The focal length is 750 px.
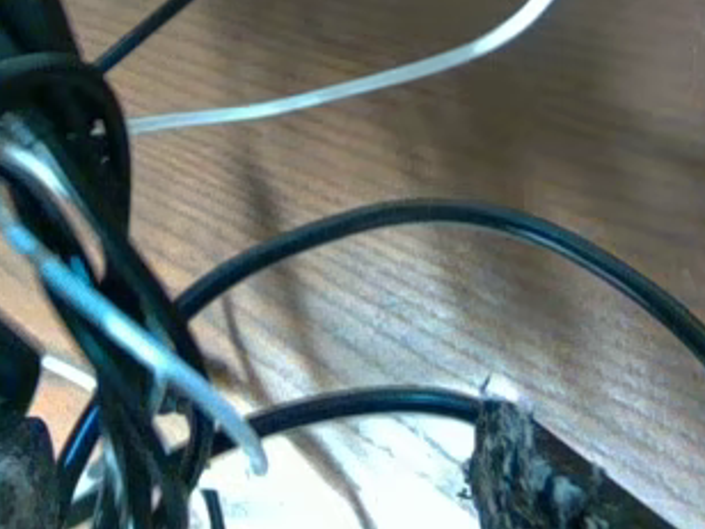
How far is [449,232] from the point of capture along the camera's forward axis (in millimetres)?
184

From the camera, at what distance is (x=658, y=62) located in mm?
166

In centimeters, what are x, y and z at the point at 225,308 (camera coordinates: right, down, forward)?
(-3.7, 1.2, 21.1)

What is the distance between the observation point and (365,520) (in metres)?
0.188

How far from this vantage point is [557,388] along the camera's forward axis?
0.171 metres

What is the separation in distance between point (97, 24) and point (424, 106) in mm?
126

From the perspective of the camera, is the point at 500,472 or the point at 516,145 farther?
the point at 516,145

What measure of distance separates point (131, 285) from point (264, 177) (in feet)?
0.367

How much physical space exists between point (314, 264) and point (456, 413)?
52 mm

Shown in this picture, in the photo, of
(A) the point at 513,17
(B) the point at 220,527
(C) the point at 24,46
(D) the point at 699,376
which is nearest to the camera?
(C) the point at 24,46

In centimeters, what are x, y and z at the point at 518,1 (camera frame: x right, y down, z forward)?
(3.9, -6.3, 18.0)

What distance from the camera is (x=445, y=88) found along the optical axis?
0.612 ft

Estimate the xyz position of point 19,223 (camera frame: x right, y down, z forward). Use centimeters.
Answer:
(-4.6, -0.6, 9.7)

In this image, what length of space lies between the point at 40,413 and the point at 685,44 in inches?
8.34

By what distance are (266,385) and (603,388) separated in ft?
0.277

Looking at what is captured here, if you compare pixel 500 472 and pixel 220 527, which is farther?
pixel 220 527

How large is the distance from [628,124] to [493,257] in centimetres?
4.0

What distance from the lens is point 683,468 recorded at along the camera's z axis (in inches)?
6.29

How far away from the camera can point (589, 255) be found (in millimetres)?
169

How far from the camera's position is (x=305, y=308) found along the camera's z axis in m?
0.200

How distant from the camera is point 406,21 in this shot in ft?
0.631

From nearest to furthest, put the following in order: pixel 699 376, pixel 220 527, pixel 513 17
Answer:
1. pixel 699 376
2. pixel 513 17
3. pixel 220 527
